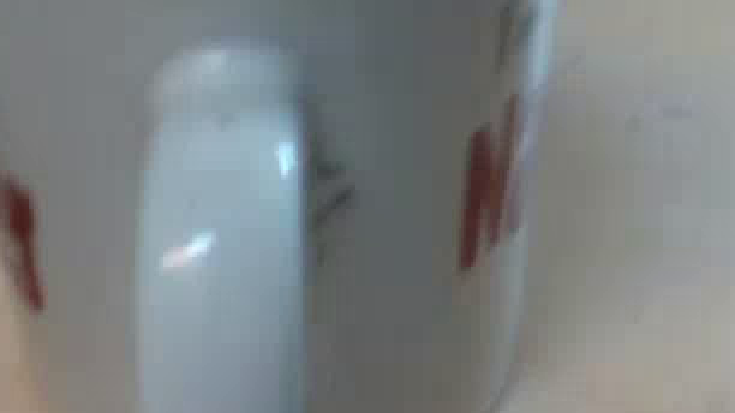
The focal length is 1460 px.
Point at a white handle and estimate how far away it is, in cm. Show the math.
Location: (219, 246)
Edge pixels: (140, 361), (301, 361)
Size in pixels = 301 - 140 = 161 px
True size ≈ 1.6 cm
Depth = focal length * true size / size in pixels = 1460 * 1.6 / 161 = 14.5 cm
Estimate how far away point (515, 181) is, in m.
0.196
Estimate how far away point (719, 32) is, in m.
0.293
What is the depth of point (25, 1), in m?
0.163
